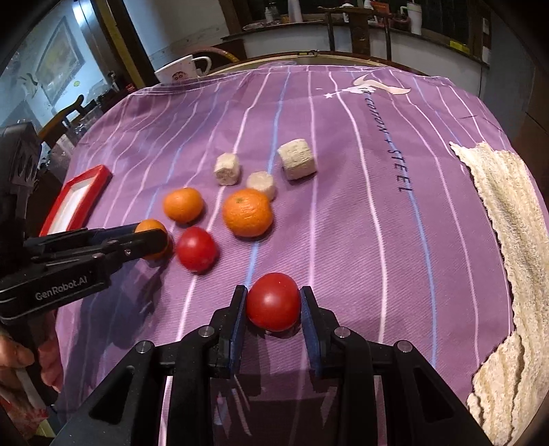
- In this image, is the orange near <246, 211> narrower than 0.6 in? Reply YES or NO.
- NO
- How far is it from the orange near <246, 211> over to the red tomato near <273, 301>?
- 6.3 cm
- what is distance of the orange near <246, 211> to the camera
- 14.0 cm
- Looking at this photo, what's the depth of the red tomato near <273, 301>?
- 10.5 cm
